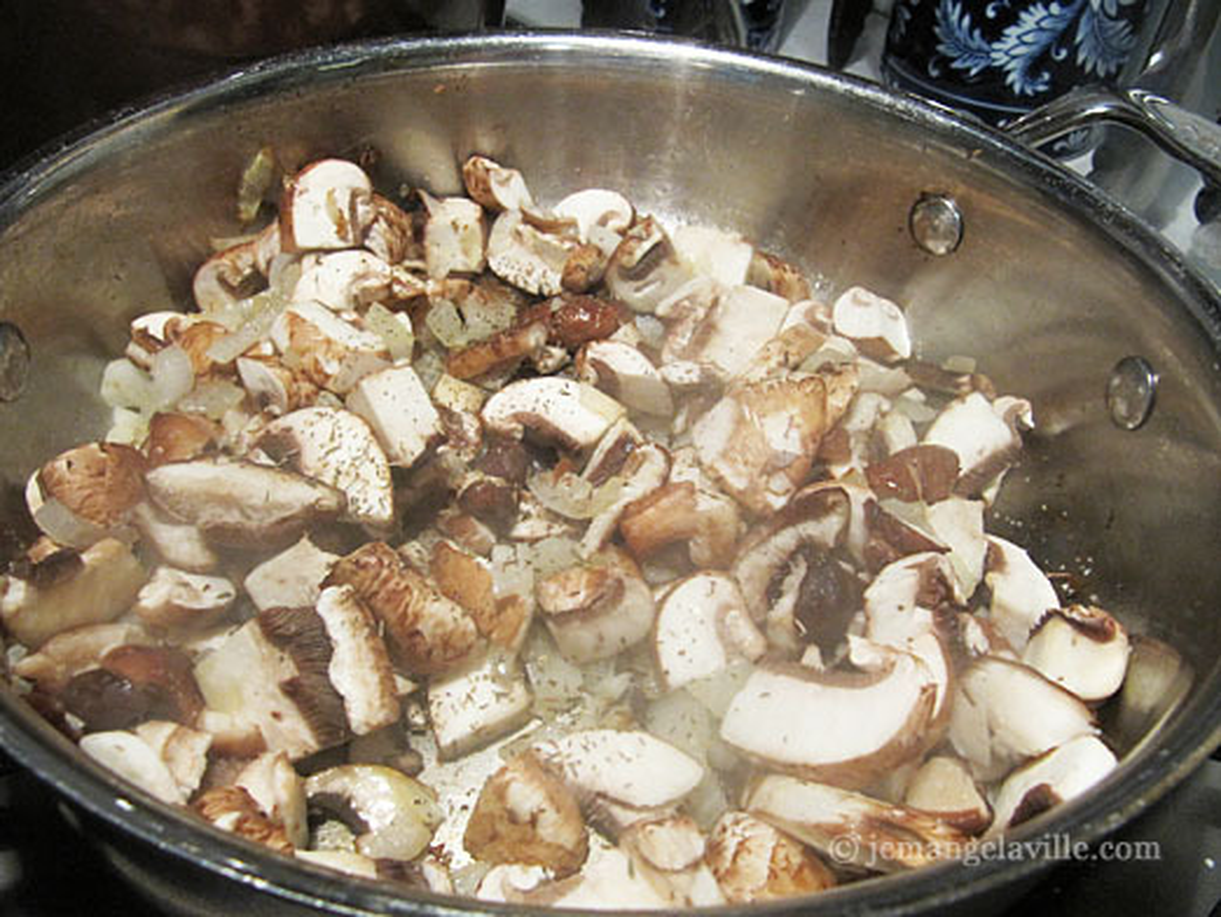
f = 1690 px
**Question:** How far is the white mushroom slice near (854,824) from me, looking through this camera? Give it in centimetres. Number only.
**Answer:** 32.3

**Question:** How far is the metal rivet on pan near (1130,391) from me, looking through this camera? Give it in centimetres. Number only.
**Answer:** 39.6

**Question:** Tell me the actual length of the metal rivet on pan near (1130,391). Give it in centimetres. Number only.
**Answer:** 1.7

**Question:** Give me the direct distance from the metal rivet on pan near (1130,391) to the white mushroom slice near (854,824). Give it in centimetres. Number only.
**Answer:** 13.6

